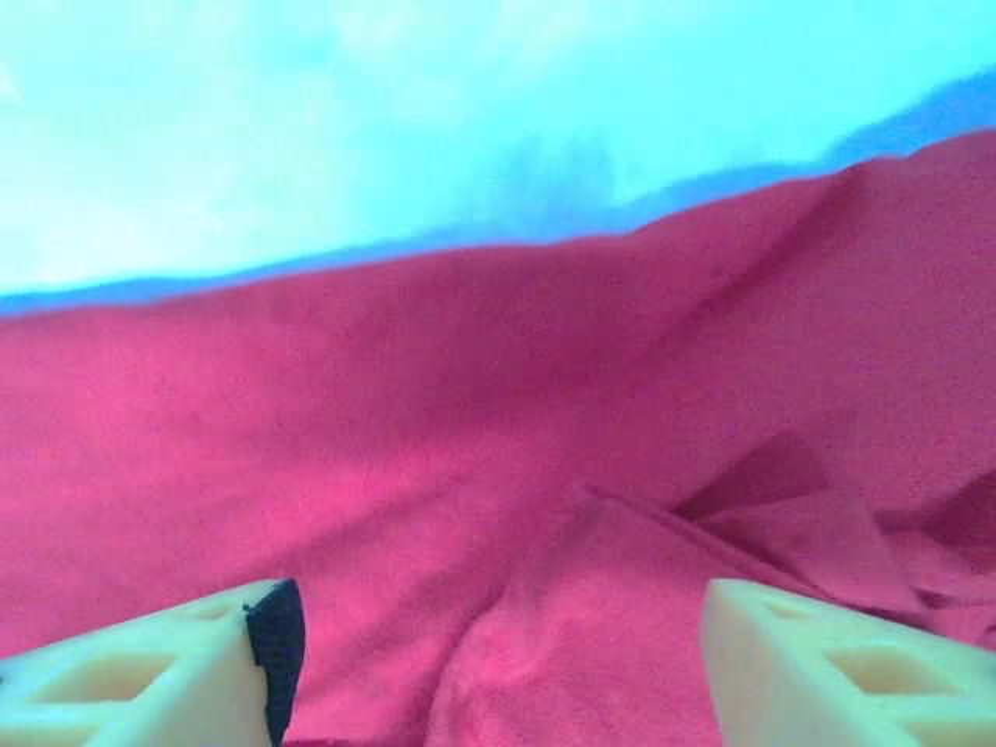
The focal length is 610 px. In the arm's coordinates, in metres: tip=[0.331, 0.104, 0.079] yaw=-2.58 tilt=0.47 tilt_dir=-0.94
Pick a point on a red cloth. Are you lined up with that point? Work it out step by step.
Red cloth: pixel (503, 455)
Spot straight below the gripper: (508, 521)
Offset right in the image ≈ -0.001 m
Offset up in the image ≈ 0.017 m
Image right, in the arm's axes = (cos(yaw), sin(yaw)) = (cos(-2.58), sin(-2.58)) = (-0.846, -0.533)
Image up, in the arm's axes = (-sin(yaw), cos(yaw)) = (0.533, -0.846)
Move = offset right * image right + offset up * image up = -0.001 * (-0.846, -0.533) + 0.017 * (0.533, -0.846) = (0.010, -0.014) m
New position = tip + move = (0.331, 0.104) + (0.010, -0.014) = (0.341, 0.090) m
Distance to move = sqrt(0.010^2 + (-0.014)^2) = 0.017 m
Lined up (within 0.02 m)? 0.017 < 0.02, so yes
